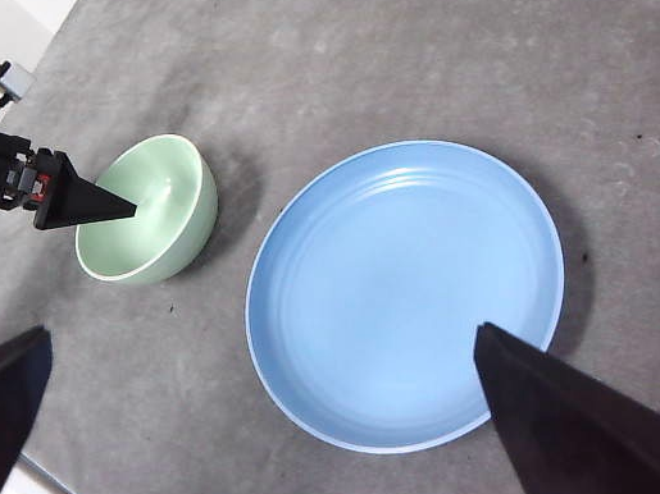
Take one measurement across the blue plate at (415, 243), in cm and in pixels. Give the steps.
Real span ≈ 19.5 cm
Edge pixels: (296, 421), (508, 167)
Span in pixels = √((508 - 296)² + (421 - 167)²) = 331 px
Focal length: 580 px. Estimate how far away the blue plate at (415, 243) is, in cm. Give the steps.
Depth = focal length × real span / span in pixels = 580 × 19.5 / 331 = 34.2 cm
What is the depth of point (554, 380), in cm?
9.4
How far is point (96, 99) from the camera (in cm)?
70.8
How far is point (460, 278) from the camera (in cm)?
34.7
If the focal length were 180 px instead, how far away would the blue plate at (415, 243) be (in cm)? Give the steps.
Depth = focal length × real span / span in pixels = 180 × 19.5 / 331 = 10.6 cm
